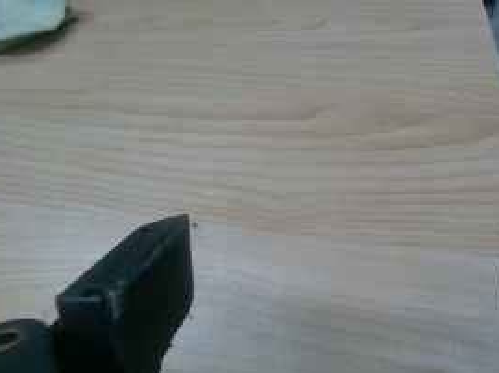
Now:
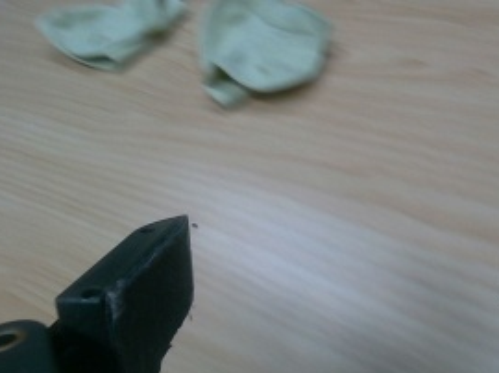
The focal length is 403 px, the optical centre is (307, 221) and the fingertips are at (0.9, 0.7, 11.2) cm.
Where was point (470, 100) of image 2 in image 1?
[192, 37]
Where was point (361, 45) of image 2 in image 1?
[109, 11]
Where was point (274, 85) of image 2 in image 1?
[12, 35]
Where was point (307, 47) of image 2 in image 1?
[49, 8]
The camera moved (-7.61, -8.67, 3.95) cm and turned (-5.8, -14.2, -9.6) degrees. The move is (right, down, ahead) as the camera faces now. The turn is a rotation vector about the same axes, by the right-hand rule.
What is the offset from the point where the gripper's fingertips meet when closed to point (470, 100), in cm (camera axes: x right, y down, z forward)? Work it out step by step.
Same point in image 1: (192, 37)
Lens distortion: small
With the camera's turn undone = (192, 37) rotated by (5.8, 14.2, 9.6) degrees = (327, -17)
Disparity in x = 327 - 470 = -143 px
Pixels from centre = 327 - 307 = 20 px
Depth = (focal length * move right - pixels from centre * move ahead) / disparity = (403 * (-7.61) - 20 * 3.95) / (-143) = (-3066.83 - 79) / (-143) = -3145.83 / (-143) = 22.0 cm
Right of the camera = (x - centre x) * depth / focal length = (470 - 307) * 22.0 / 403 = 8.9 cm
Down from the camera = (y - centre y) * depth / focal length = (100 - 221) * 22.0 / 403 = -6.6 cm
From the fingertips = (right, down, depth) - fingertips = (8.9, -6.6, 22.0) - (0.9, 0.7, 11.2) = (8.0, -7.3, 10.8) cm
Would the fingertips close on that exact spot? no
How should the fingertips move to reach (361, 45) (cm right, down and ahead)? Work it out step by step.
Same point in image 1: (109, 11)
Lens distortion: small
With the camera's turn undone = (109, 11) rotated by (5.8, 14.2, 9.6) degrees = (252, -47)
Disparity in x = 252 - 361 = -109 px
Pixels from centre = 252 - 307 = -55 px
Depth = (focal length * move right - pixels from centre * move ahead) / disparity = (403 * (-7.61) - (-55) * 3.95) / (-109) = (-3066.83 - (-217.25)) / (-109) = -2849.58 / (-109) = 26.1 cm
Right of the camera = (x - centre x) * depth / focal length = (361 - 307) * 26.1 / 403 = 3.5 cm
Down from the camera = (y - centre y) * depth / focal length = (45 - 221) * 26.1 / 403 = -11.4 cm
From the fingertips = (right, down, depth) - fingertips = (3.5, -11.4, 26.1) - (0.9, 0.7, 11.2) = (2.6, -12.1, 14.9) cm
Would the fingertips close on that exact spot? no
